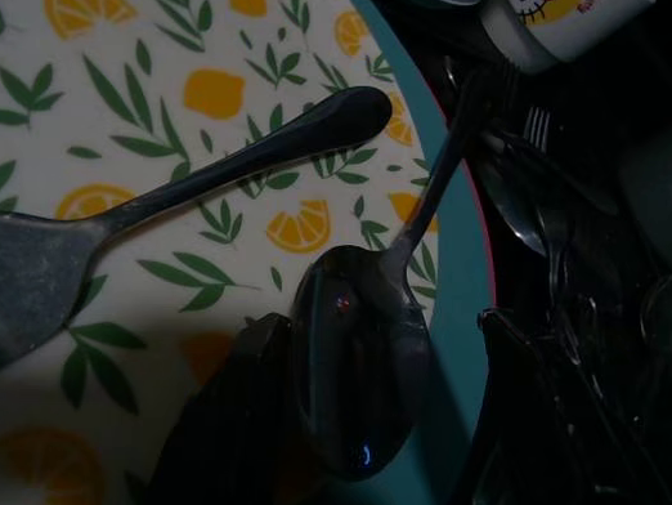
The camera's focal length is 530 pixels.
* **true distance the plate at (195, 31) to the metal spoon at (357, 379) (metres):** 0.107
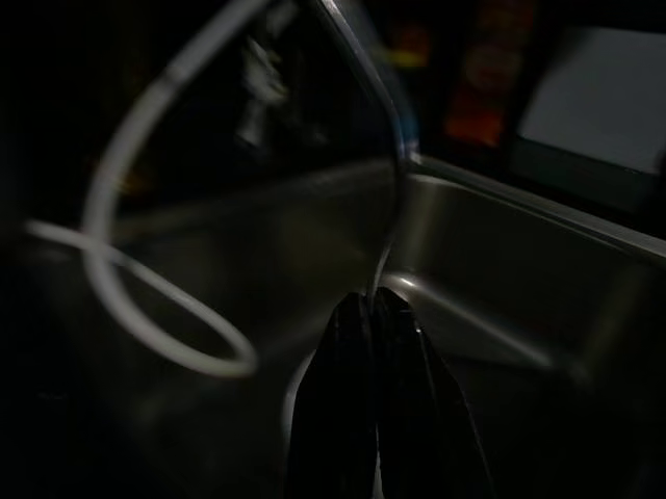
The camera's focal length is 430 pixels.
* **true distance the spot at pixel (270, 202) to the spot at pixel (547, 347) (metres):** 0.399
